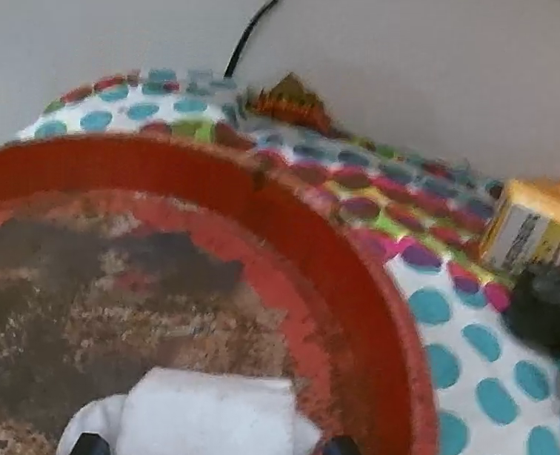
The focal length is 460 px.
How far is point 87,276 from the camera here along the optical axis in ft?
0.71

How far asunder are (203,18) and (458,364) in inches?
13.72

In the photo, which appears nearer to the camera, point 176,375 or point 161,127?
point 176,375

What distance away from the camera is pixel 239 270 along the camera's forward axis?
233 millimetres

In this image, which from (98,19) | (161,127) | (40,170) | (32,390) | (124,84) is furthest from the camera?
(98,19)

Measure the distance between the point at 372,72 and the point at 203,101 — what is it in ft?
0.46

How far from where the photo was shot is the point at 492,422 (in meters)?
0.18

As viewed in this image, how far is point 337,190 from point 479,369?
15.2 centimetres

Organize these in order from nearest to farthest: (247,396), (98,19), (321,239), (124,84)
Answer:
(247,396) → (321,239) → (124,84) → (98,19)

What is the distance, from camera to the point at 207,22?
385 millimetres

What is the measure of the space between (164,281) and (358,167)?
0.18m

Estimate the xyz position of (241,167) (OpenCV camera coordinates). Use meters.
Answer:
(-0.020, -0.033, 0.248)

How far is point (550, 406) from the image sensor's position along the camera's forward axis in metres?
0.19

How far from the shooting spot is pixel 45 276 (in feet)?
0.70

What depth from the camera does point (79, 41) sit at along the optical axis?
437 millimetres

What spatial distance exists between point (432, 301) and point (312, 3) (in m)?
0.26

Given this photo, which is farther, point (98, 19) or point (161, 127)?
point (98, 19)

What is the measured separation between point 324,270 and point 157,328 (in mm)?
83

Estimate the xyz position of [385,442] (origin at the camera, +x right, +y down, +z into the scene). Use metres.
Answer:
(0.040, 0.075, 0.147)

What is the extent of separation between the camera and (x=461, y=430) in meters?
0.17

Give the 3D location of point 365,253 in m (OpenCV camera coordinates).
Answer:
(0.037, 0.011, 0.197)

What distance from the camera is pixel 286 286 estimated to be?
228 millimetres
